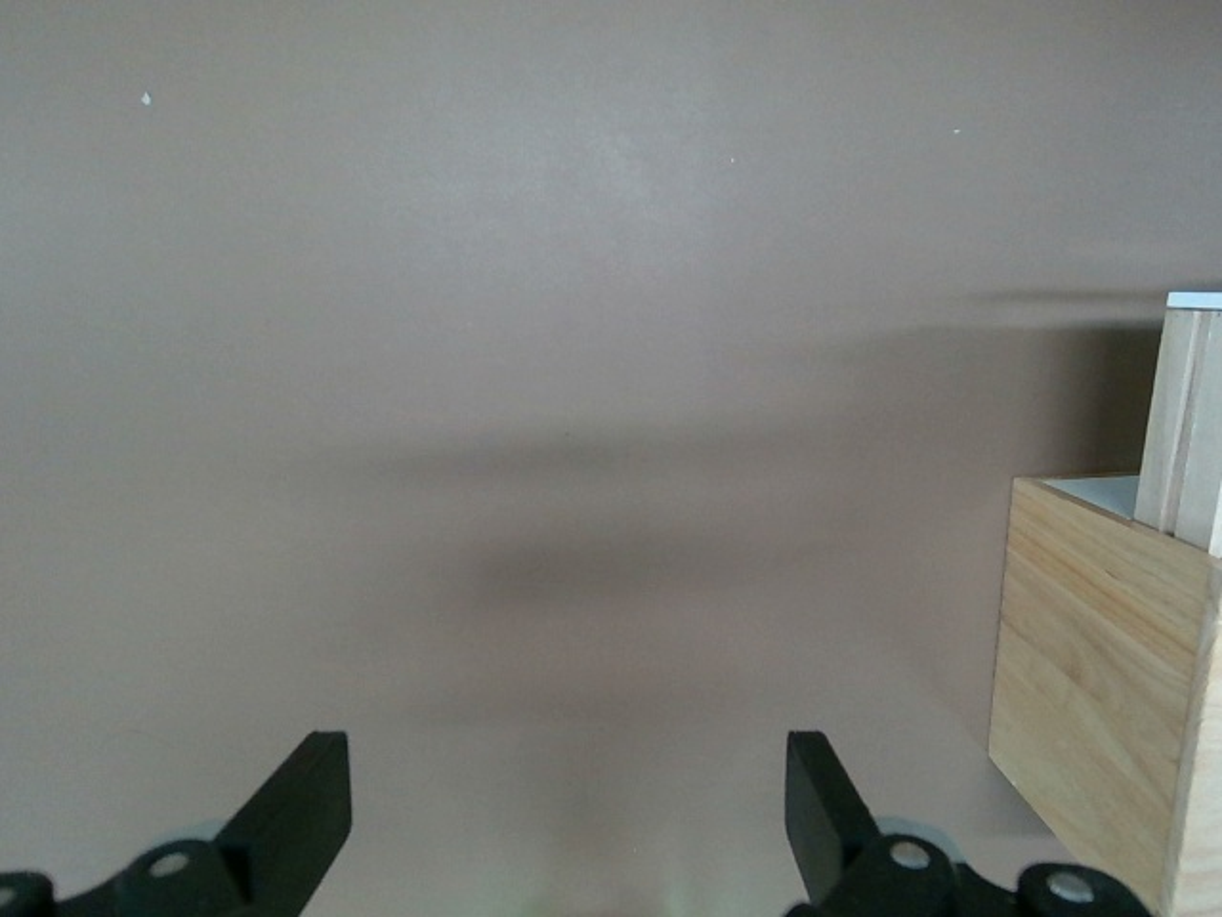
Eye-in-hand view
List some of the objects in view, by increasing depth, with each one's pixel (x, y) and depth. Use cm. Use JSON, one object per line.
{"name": "white wooden block", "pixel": [1165, 447], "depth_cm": 45.0}
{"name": "light wooden box", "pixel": [1108, 705], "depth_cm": 49.3}

